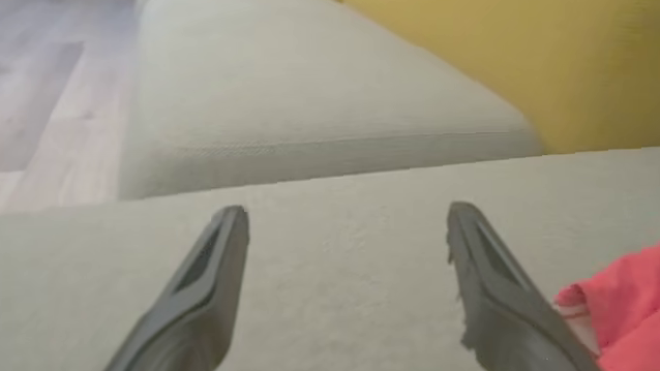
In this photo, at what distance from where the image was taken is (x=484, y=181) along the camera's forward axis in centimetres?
44.0

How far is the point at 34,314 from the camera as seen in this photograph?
0.288 m

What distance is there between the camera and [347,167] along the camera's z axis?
2.025ft

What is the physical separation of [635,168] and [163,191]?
1.604ft

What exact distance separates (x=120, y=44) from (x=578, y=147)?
1.813 m

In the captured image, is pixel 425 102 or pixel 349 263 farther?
pixel 425 102

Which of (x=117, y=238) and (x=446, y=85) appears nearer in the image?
(x=117, y=238)

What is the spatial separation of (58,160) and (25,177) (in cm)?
8.7

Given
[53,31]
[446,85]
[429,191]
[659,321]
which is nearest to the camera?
[659,321]

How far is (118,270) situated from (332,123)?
14.06 inches

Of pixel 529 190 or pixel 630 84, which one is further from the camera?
pixel 630 84

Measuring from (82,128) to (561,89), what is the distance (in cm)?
115.8

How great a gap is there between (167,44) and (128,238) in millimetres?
582

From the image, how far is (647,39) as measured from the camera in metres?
0.631

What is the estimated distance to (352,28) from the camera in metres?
1.002

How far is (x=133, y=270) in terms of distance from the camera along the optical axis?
32.2 cm

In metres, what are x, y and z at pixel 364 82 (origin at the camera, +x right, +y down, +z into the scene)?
(0.049, -0.148, 0.713)

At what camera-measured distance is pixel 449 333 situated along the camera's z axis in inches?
11.03

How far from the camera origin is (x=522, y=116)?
736mm

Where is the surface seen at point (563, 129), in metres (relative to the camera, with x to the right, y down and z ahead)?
(0.340, -0.082, 0.729)

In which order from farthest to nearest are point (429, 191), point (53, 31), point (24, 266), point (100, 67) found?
point (53, 31) > point (100, 67) > point (429, 191) > point (24, 266)

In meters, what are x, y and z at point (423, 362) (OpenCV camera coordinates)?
(0.047, 0.088, 0.262)

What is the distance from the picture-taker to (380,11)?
50.24 inches
